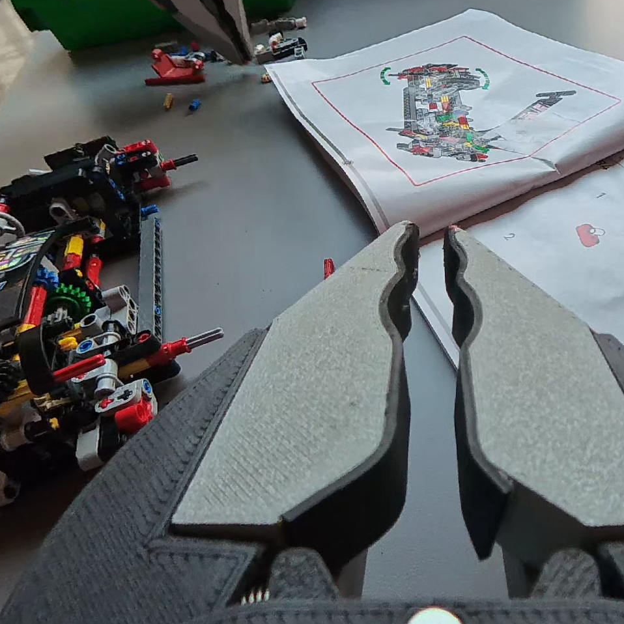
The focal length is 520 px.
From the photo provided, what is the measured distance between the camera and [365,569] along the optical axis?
0.171 meters

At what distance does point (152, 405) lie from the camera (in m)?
0.234

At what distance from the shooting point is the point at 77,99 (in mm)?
546

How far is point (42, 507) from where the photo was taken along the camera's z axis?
0.766 feet

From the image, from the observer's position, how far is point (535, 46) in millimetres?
348

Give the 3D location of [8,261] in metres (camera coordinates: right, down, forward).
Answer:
(-0.121, -0.023, 0.258)

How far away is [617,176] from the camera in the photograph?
0.796ft

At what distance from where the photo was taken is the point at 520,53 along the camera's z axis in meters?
0.348

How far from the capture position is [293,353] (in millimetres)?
94

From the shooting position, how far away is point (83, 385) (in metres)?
0.235

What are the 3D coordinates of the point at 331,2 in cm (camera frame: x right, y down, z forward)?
(2.9, -33.8, 56.0)
